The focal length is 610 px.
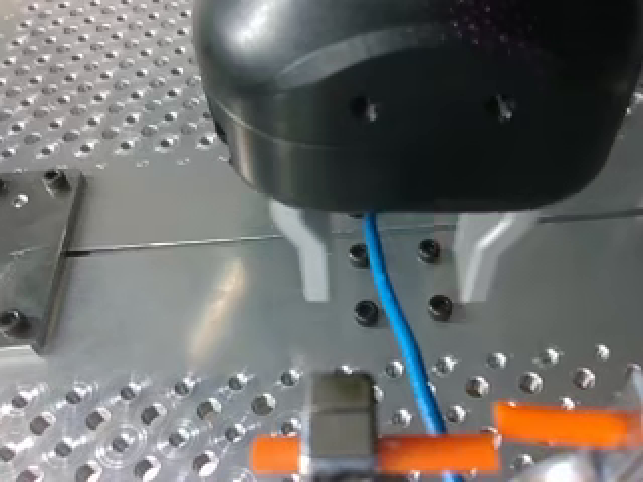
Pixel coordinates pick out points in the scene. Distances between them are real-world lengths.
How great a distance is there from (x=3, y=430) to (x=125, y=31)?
0.841ft

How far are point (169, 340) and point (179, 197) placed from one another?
0.079m

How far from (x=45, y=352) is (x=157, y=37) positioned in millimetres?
217

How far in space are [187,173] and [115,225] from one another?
1.72 inches

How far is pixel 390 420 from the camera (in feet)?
0.718

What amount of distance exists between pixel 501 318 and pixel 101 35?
297 mm

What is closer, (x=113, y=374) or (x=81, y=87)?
(x=113, y=374)

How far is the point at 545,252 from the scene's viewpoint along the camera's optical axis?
0.865ft

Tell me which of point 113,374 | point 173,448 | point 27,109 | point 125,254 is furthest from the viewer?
point 27,109

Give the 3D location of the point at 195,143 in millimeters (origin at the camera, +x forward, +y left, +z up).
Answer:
(320, 64, 50)

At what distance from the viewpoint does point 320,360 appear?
0.776ft

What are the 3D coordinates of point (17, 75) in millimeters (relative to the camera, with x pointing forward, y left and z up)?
(365, 175, 95)

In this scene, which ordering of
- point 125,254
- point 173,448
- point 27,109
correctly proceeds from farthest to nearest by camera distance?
point 27,109 → point 125,254 → point 173,448

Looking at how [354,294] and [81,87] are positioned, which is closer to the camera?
[354,294]

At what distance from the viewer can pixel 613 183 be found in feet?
0.942

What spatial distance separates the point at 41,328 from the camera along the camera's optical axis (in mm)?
249

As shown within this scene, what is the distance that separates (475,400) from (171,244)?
0.148 metres

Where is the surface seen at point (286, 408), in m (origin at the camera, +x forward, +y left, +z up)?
(0.224, 0.013, -0.062)

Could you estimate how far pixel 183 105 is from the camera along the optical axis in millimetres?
341

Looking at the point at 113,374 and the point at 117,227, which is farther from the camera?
the point at 117,227

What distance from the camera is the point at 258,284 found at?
0.261 metres

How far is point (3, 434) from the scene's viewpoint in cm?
22.5

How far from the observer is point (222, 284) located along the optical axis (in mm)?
263
